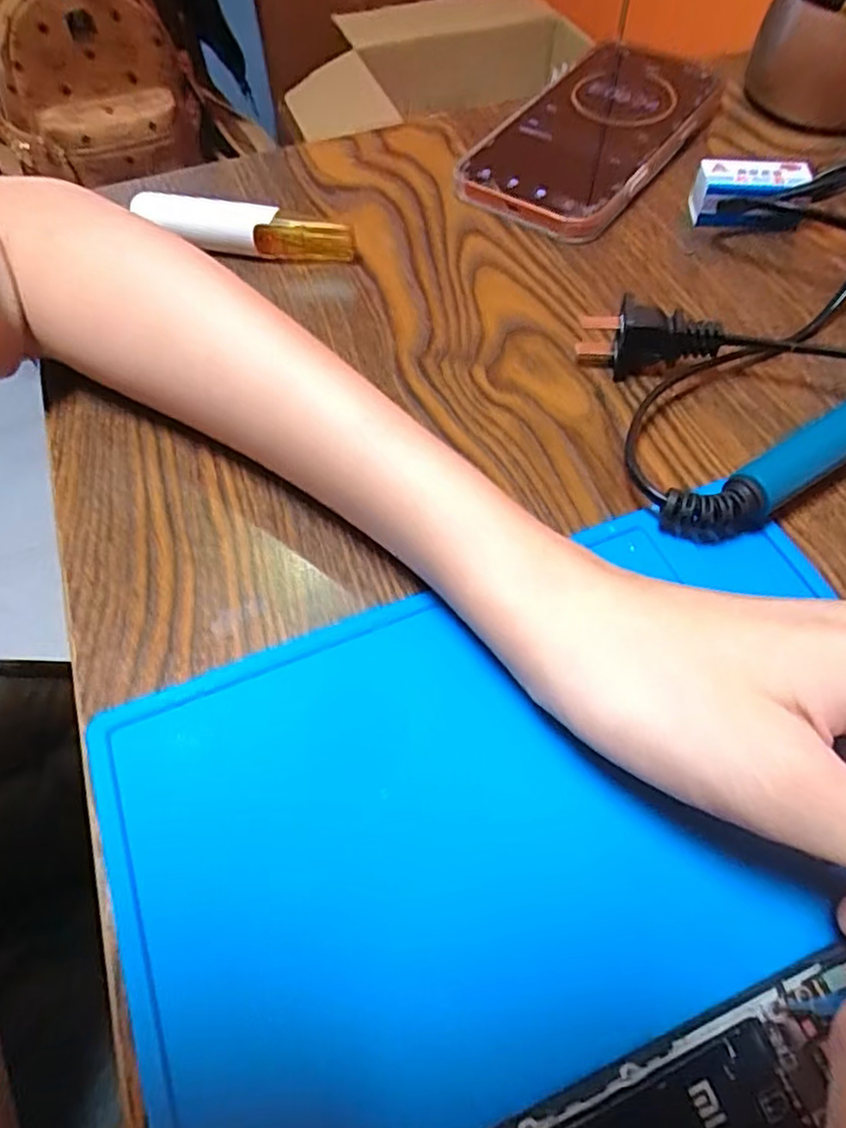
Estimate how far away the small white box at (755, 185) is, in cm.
31.2
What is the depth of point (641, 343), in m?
0.251
